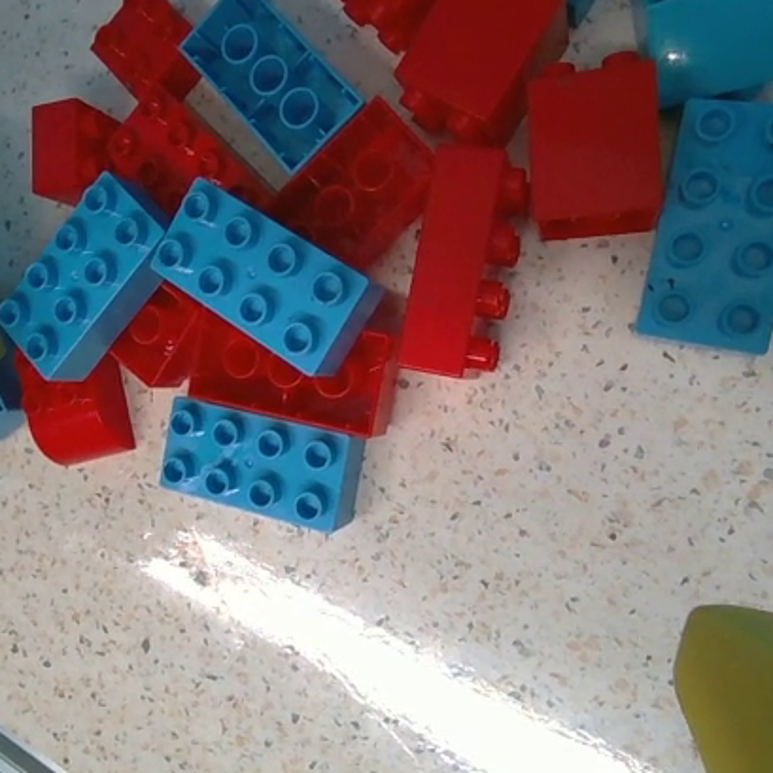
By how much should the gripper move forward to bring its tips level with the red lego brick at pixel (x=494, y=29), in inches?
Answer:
Approx. 6.0in
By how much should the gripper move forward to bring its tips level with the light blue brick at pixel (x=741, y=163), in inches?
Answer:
Approx. 4.9in
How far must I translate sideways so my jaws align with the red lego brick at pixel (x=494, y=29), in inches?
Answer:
2.0in right
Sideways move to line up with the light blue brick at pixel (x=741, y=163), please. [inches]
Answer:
4.4in right
